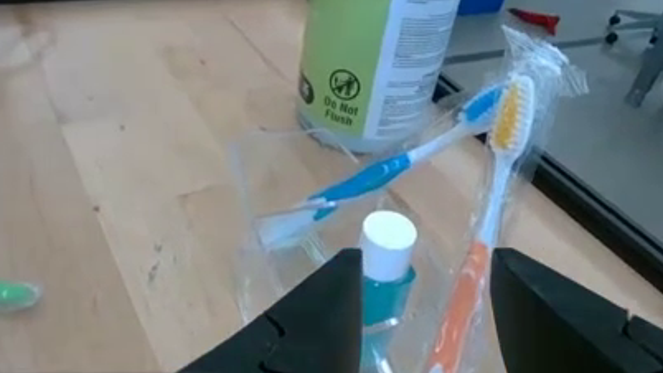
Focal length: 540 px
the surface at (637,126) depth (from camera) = 2.336 m
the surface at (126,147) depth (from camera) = 0.380 m
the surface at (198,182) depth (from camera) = 0.363 m
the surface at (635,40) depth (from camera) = 3.157 m
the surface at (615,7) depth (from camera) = 3.619 m
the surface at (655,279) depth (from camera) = 0.341 m
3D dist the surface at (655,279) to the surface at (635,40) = 3.424 m
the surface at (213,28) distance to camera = 0.539 m
